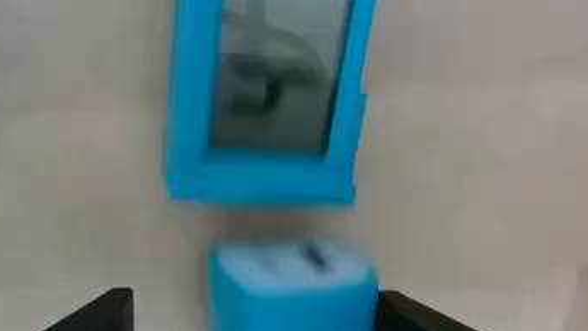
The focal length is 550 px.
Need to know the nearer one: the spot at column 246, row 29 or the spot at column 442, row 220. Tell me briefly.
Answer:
The spot at column 246, row 29, by the look of it.
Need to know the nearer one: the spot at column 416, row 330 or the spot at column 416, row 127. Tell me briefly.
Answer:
The spot at column 416, row 330, by the look of it.
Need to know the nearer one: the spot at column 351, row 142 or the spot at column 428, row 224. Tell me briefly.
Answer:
The spot at column 351, row 142, by the look of it.
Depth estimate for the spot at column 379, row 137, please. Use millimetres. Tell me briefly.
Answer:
Roughly 124 mm from the viewpoint.
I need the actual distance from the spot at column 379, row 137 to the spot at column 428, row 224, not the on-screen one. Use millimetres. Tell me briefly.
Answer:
I'd say 26 mm.
